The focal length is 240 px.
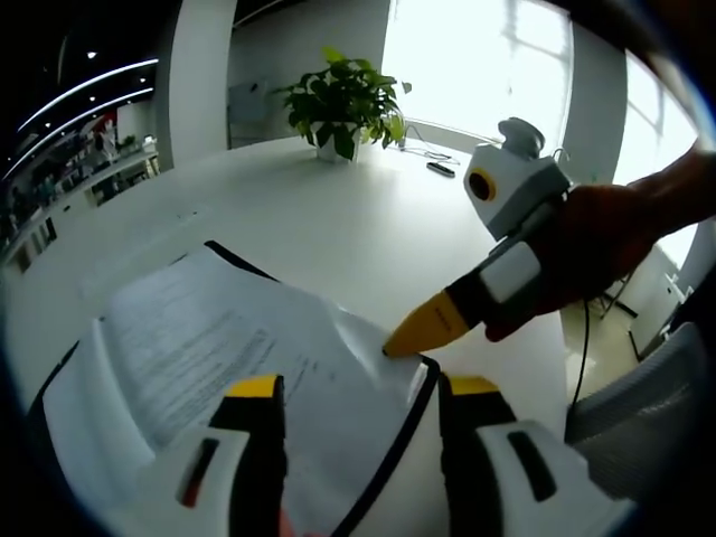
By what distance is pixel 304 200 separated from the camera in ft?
1.33

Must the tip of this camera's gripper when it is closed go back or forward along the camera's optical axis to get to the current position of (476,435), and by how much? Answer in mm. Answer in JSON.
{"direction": "back", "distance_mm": 61}

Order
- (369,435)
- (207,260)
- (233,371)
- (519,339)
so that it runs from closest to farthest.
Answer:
(369,435)
(233,371)
(519,339)
(207,260)

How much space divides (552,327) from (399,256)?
0.22m

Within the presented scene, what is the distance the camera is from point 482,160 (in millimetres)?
143

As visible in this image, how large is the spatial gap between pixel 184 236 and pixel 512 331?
41.8 cm

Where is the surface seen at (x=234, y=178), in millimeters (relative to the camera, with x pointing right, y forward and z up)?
(-322, 506, 227)

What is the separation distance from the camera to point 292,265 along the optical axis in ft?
0.85

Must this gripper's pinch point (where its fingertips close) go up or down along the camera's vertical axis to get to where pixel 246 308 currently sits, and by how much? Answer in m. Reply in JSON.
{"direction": "up", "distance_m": 0.022}

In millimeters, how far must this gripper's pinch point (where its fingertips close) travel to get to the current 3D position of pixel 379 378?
41

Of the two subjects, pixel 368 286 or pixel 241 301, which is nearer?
pixel 241 301

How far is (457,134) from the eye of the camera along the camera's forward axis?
174.2 centimetres

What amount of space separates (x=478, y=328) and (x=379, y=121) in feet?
2.10

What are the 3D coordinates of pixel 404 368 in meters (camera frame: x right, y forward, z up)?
(0.032, 0.163, -0.075)

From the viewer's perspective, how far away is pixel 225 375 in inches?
5.46

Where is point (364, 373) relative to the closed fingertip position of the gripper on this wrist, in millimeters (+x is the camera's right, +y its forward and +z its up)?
(-1, 38, -15)

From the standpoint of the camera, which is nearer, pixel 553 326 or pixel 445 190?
pixel 553 326

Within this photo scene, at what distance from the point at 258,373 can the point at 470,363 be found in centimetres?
17.2

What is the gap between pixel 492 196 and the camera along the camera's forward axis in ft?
0.49

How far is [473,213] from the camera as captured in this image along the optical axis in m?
0.45

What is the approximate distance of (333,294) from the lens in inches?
9.09

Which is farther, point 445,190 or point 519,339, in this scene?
point 445,190

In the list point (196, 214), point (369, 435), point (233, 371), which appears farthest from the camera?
point (196, 214)

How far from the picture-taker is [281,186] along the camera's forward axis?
0.46m

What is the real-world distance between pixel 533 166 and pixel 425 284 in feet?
0.56

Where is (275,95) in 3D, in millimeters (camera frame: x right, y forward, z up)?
(-1045, 2178, 2107)

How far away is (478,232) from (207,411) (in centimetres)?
44.3
